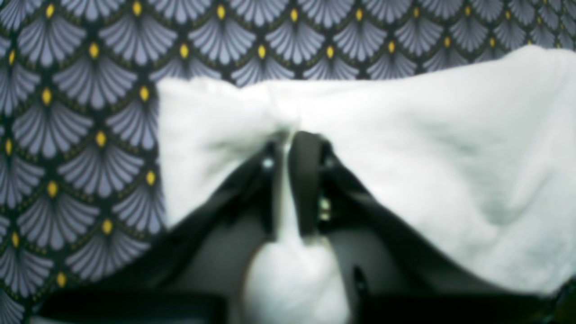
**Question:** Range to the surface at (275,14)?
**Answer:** 13.2 centimeters

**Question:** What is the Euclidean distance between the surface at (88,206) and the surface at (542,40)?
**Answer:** 29.5 centimeters

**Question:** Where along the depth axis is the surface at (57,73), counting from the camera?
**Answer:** 10.7 centimeters

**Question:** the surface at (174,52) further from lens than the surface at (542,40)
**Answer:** no

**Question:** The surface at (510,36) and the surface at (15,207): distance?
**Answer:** 29.4 centimeters

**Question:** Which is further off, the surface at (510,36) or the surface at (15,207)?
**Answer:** the surface at (510,36)

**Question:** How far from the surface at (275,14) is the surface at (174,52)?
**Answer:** 5.7 centimeters

